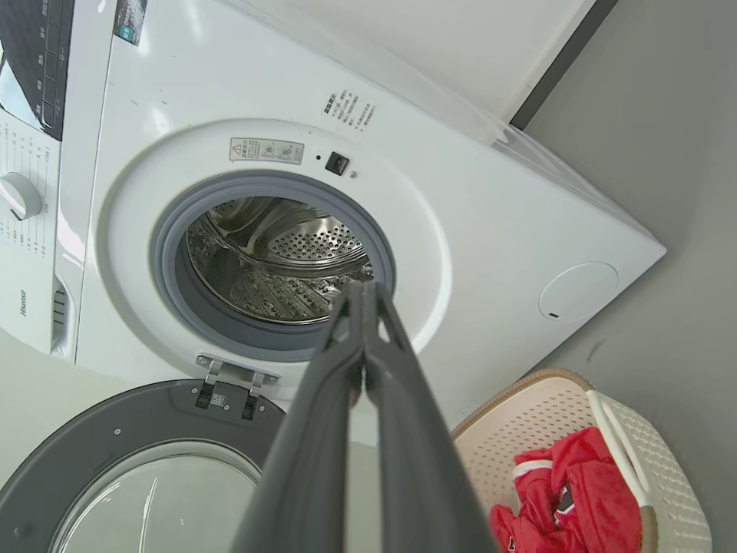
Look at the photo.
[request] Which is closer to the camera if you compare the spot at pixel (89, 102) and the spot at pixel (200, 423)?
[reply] the spot at pixel (89, 102)
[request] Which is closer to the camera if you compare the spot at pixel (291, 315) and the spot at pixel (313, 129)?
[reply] the spot at pixel (313, 129)
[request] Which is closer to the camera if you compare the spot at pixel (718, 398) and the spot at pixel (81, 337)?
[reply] the spot at pixel (718, 398)
